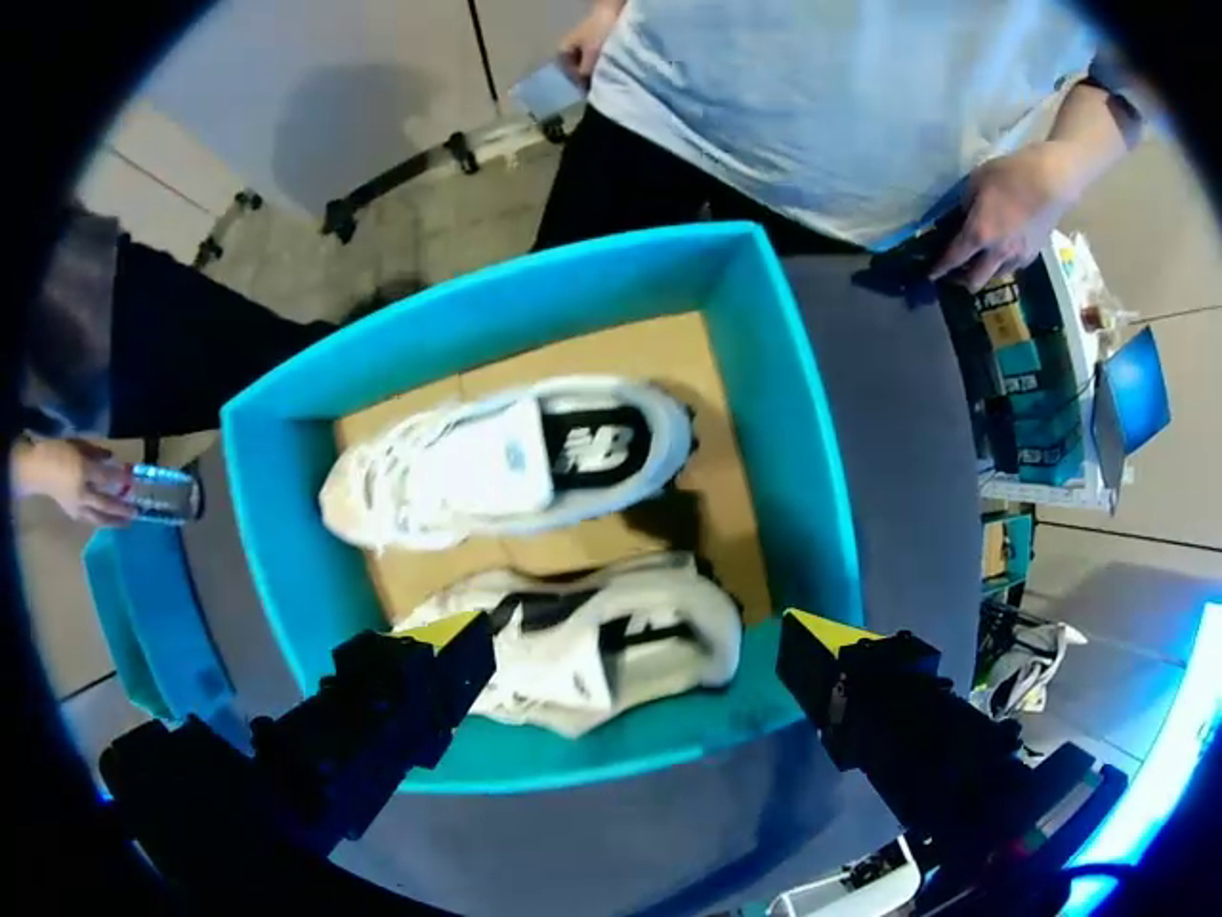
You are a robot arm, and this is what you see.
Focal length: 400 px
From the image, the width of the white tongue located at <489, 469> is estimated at 56 mm.
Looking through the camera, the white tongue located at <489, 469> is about 213 mm away.
